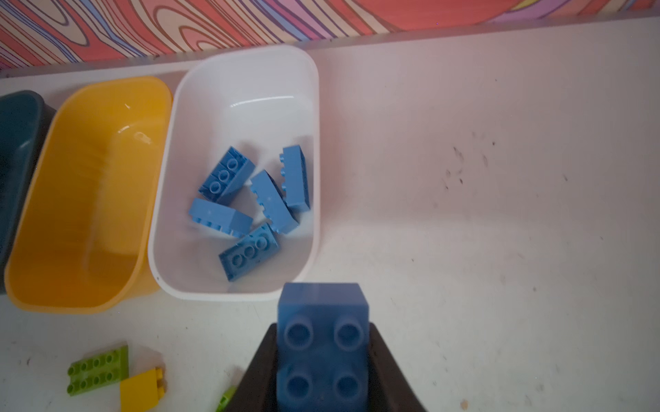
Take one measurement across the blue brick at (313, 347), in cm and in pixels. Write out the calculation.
True span ≈ 2.9 cm
Edges: (277, 347), (366, 348)
Span in pixels = √((366 - 277)² + (348 - 347)²) = 89 px
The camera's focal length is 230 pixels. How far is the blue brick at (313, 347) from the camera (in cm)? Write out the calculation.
Distance = focal length × true span / span in pixels = 230 × 2.9 / 89 = 7.5 cm
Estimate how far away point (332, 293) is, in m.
0.085
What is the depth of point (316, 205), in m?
0.199
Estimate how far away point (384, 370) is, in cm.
6.8
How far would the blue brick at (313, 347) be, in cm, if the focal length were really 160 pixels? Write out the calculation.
Distance = focal length × true span / span in pixels = 160 × 2.9 / 89 = 5.2 cm
